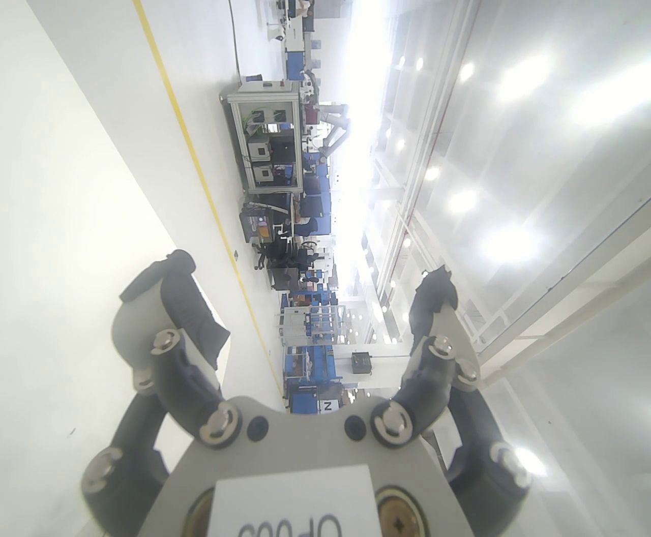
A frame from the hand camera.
**Question:** Depth check: is the spot at <491, 124> in front of the spot at <378, 33> from the camera's point of view? Yes or no?
**Answer:** Yes

**Question:** Not the pixel distance, the real one: how far is the spot at <378, 33> from the spot at <525, 440>? A rough figure will do.
**Answer:** About 9.5 m

**Question:** What is the distance between the spot at <562, 53> and the spot at <491, 124>, measured point to point? A rough figure will do.
**Answer:** About 1.2 m

**Question:** dist the spot at <460, 125> to the spot at <92, 72>? A rough figure will do.
**Answer:** About 6.1 m

